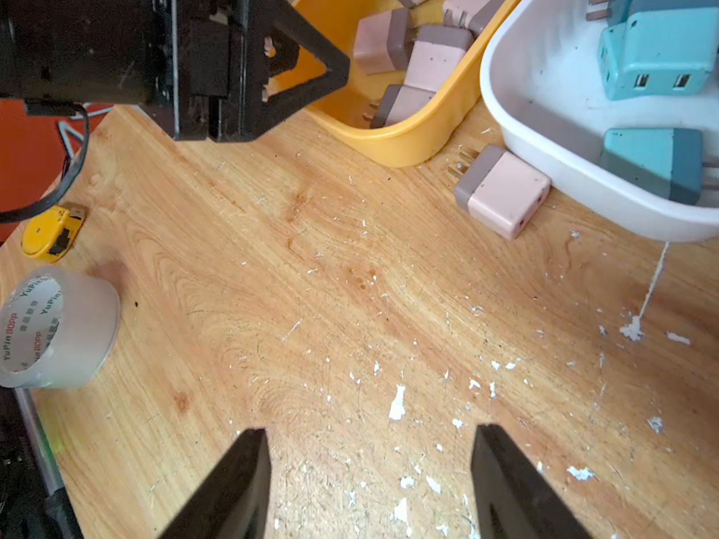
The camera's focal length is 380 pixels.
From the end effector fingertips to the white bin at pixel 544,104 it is 25.4 cm.
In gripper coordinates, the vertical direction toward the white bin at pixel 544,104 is up.
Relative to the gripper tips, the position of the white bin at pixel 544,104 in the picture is higher.
